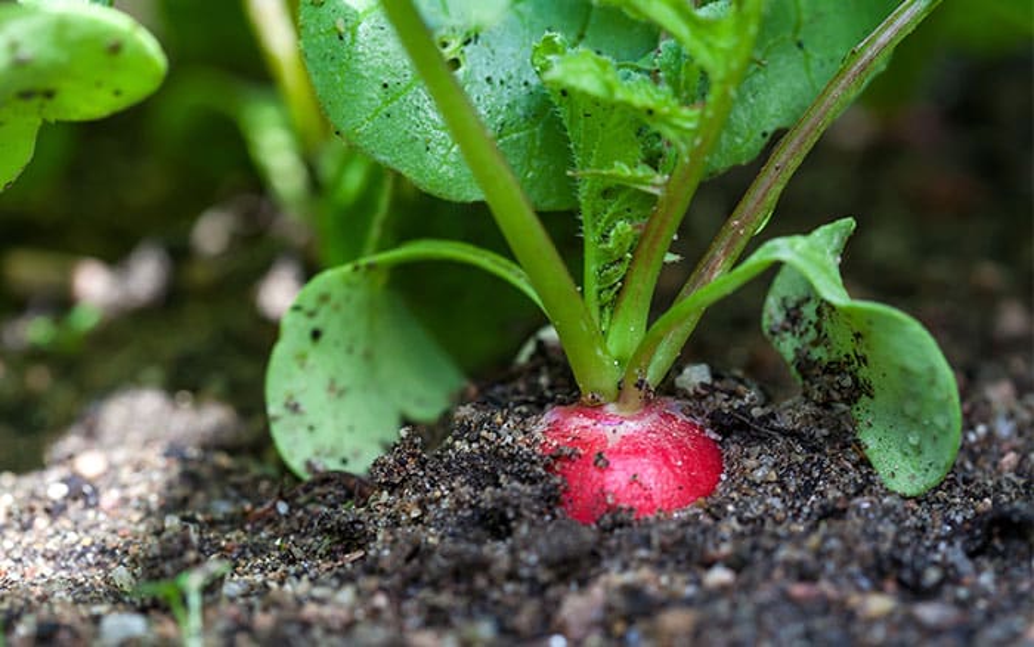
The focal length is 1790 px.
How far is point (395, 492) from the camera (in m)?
0.257
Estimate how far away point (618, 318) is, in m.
0.259
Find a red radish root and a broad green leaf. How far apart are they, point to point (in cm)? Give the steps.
Red radish root: at (630, 458), depth ≈ 24.8 cm
Broad green leaf: at (848, 355), depth ≈ 25.5 cm
Gap across the image ≈ 3.5 cm
Depth gap = 25.5 − 24.8 = 0.7 cm
Straight-line distance = √(gap across the image² + depth gap²) = √(3.5² + 0.7²) = 3.6 cm
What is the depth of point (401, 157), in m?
0.268
